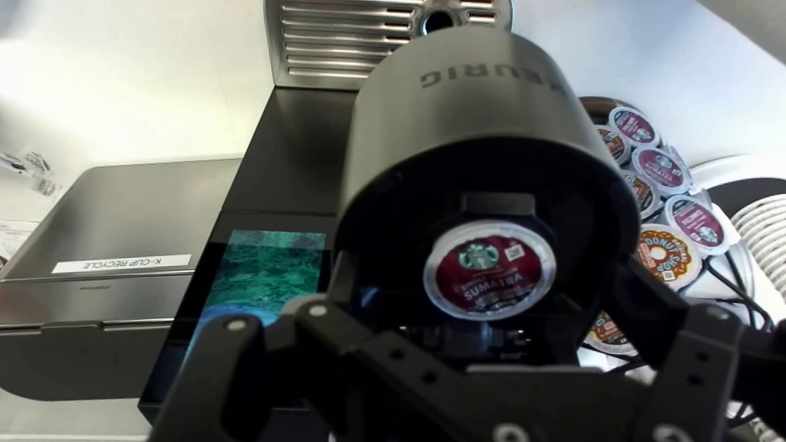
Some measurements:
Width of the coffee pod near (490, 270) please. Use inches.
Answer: 2.0
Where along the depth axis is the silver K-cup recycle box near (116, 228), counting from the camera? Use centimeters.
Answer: 42.4
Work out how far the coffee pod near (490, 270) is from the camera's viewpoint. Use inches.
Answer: 6.7
